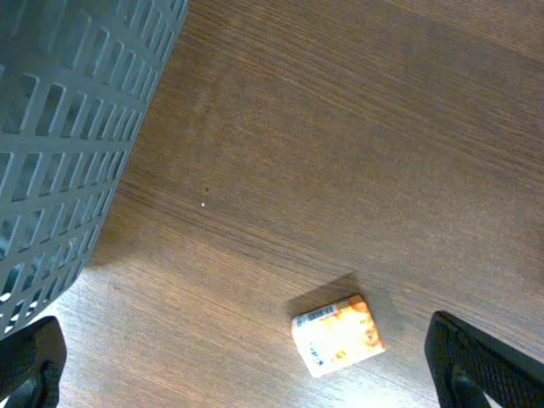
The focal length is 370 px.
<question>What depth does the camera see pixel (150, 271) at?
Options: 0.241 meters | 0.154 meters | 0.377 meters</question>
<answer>0.377 meters</answer>
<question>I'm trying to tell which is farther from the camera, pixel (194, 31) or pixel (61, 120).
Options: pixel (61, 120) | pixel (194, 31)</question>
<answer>pixel (194, 31)</answer>
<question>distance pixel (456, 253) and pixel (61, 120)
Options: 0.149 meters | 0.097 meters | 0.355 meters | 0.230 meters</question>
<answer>0.355 meters</answer>
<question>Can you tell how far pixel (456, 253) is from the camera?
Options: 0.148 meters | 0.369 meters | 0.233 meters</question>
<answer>0.369 meters</answer>
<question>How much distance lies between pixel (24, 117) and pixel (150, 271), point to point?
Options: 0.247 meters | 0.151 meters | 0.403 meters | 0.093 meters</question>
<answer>0.247 meters</answer>
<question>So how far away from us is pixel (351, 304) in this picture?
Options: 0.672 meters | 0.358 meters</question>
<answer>0.358 meters</answer>
